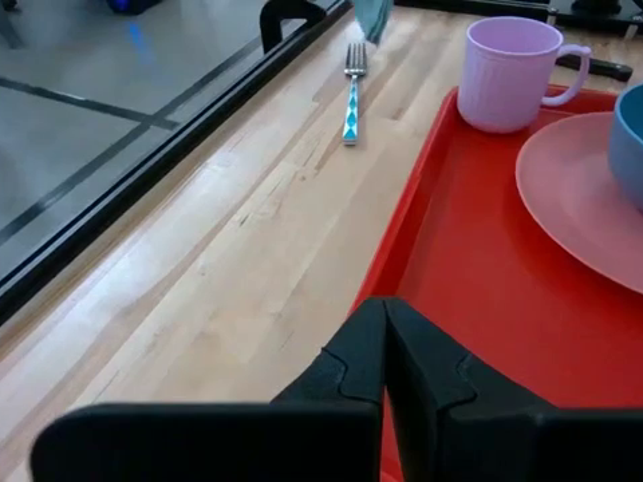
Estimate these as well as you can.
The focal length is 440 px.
quick q: the spot at (101, 161) farther from cam than the spot at (626, 390)?
Yes

Pick the nearer of the spot at (517, 280) and the spot at (307, 372).
The spot at (307, 372)

Which of the spot at (213, 118) or the spot at (6, 30) is the shorter distance from the camera?
The spot at (213, 118)

what depth is the spot at (568, 133) at
Roughly 42.0 centimeters

